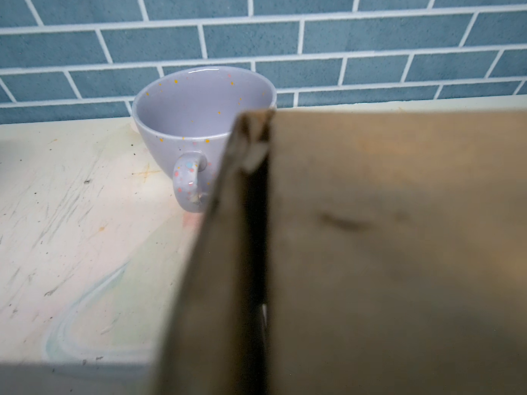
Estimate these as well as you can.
- Tell me how to nudge the arm so it's aiming right at the lilac speckled cup. Round it.
- For a straight-on approach to the lilac speckled cup, shift the end effector 3 inches to the left and 3 inches up.
- Is the lilac speckled cup beyond where the jaws end up after a 5 inches advance along their pointing direction?
- yes
